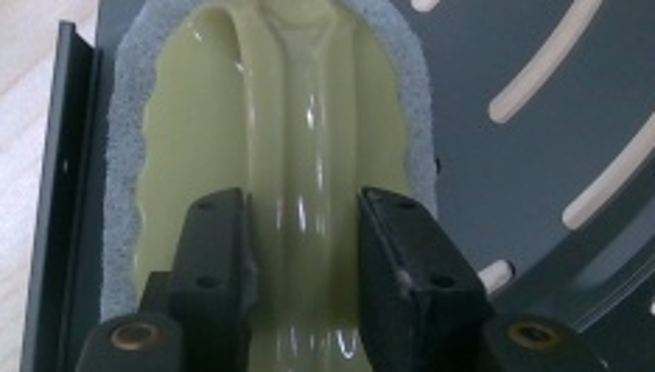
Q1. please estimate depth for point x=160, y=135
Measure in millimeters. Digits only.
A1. 117

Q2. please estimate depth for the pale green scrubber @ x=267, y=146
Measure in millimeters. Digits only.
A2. 102

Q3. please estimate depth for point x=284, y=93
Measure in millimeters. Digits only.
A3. 104

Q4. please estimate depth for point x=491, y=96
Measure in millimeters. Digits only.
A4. 190

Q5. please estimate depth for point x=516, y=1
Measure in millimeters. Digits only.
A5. 190

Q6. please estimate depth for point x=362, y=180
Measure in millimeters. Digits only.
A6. 117

